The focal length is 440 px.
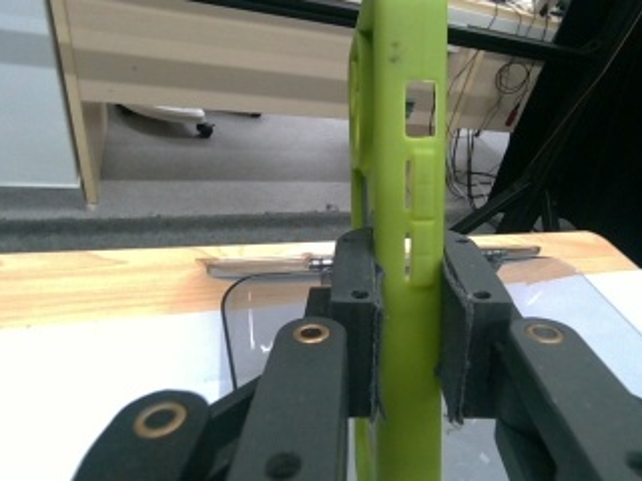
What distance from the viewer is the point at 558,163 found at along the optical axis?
1351mm

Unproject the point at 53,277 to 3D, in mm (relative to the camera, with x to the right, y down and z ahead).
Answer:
(-206, 29, 353)

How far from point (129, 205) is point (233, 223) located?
326 mm

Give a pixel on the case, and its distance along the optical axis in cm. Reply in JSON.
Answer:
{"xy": [400, 201], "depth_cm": 8.9}

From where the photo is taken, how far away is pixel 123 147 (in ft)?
5.53

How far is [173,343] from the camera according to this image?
29.9 centimetres

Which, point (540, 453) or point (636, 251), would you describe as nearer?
point (540, 453)

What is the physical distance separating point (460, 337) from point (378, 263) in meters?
0.02

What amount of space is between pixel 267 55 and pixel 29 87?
0.60m

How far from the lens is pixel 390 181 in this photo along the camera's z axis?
0.09 meters

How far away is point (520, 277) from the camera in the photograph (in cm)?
42.5

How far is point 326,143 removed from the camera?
6.655 feet

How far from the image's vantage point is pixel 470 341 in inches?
2.99

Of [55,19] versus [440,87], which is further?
[55,19]

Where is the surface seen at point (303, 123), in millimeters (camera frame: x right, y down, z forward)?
(-79, -577, 2156)

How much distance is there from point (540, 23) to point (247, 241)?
3.975ft

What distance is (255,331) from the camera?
0.32m

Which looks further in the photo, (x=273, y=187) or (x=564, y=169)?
(x=273, y=187)
